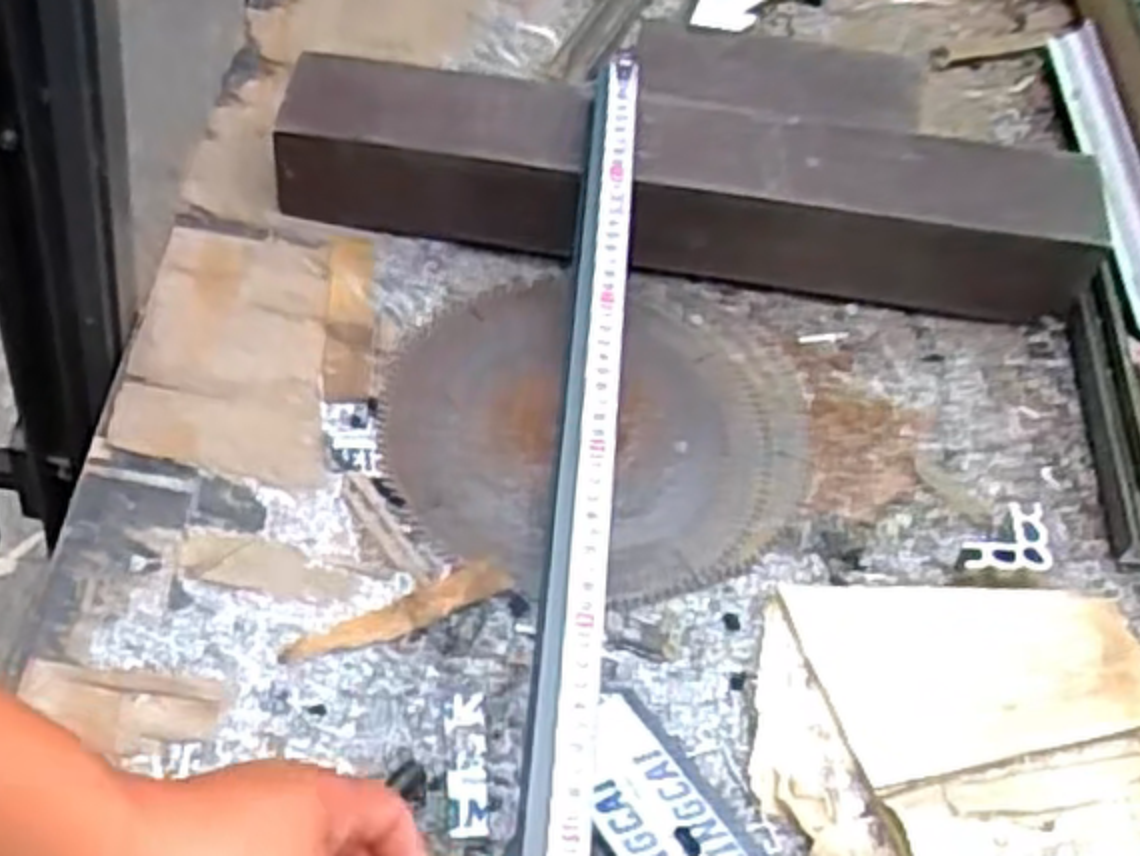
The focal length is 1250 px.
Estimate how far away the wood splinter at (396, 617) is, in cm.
71.3
